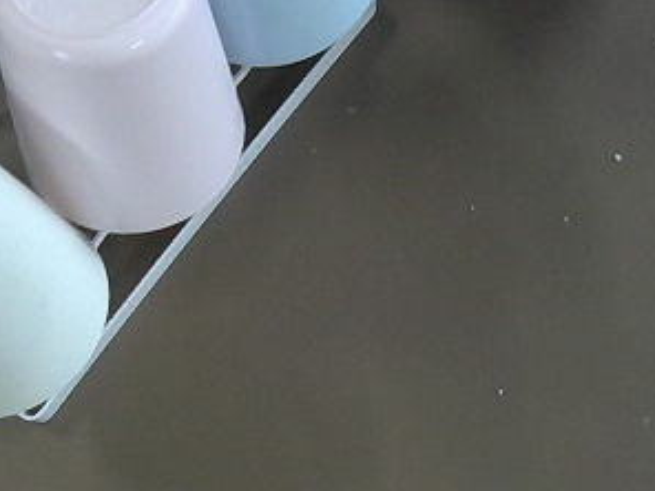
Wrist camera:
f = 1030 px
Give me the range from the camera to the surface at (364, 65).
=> The distance between the lens and the surface at (364, 65) is 45 centimetres.
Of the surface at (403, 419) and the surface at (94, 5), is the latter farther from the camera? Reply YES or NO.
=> NO
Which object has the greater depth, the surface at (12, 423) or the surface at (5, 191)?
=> Ranking the surface at (12, 423) and the surface at (5, 191) by depth, the farther comes out as the surface at (12, 423).
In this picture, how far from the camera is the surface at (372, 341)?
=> The distance from the camera to the surface at (372, 341) is 42 centimetres.
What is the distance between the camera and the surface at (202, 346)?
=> Relative to the camera, the surface at (202, 346) sits at a depth of 42 centimetres.
